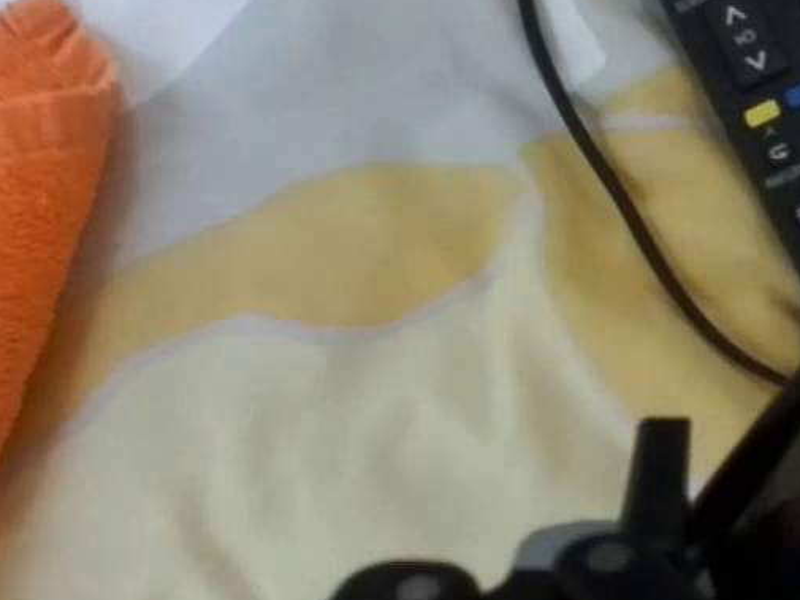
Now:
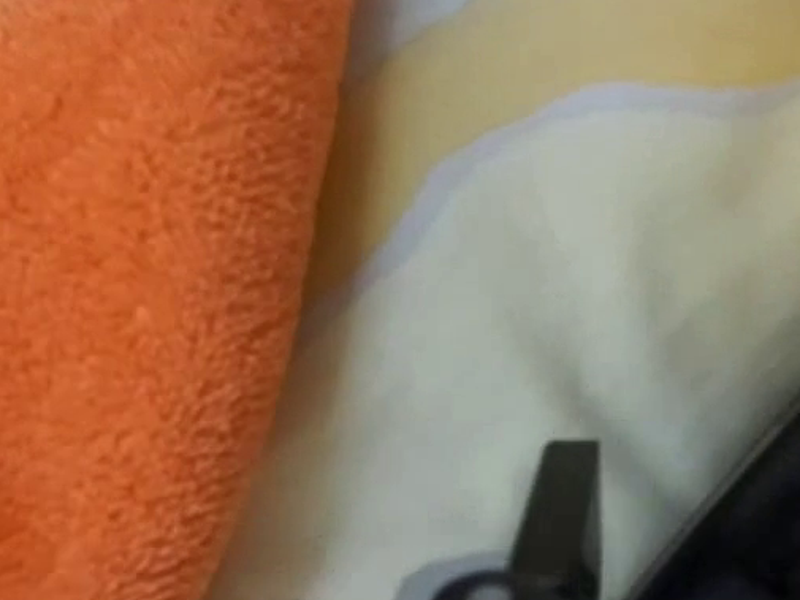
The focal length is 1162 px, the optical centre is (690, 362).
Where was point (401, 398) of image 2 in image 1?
[72, 520]
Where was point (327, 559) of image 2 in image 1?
out of view
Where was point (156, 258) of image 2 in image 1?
out of view
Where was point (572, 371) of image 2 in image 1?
[196, 512]
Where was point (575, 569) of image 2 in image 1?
on the gripper
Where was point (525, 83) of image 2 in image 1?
[193, 310]
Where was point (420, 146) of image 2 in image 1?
[113, 347]
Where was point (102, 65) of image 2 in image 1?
out of view
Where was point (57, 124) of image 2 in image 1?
out of view
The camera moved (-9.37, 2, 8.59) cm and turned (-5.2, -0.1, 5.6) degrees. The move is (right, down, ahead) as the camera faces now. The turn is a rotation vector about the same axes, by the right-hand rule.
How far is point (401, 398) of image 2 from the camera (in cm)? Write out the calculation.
Match in image 1: (72, 520)
Lens distortion: small
Without the rotation = (72, 520) rotated by (5.2, 0.1, -5.6) degrees = (94, 472)
Disparity in x = 94 - 401 = -307 px
Pixels from centre = 94 - 690 = -596 px
Depth = (focal length * move right - pixels from centre * move ahead) / disparity = (1162 * (-9.37) - (-596) * 8.59) / (-307) = (-10887.94 - (-5119.64)) / (-307) = -5768.3 / (-307) = 18.8 cm
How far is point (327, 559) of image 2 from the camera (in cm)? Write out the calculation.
Match in image 1: out of view, so can't triangulate
Estimated depth ≈ 18.7 cm
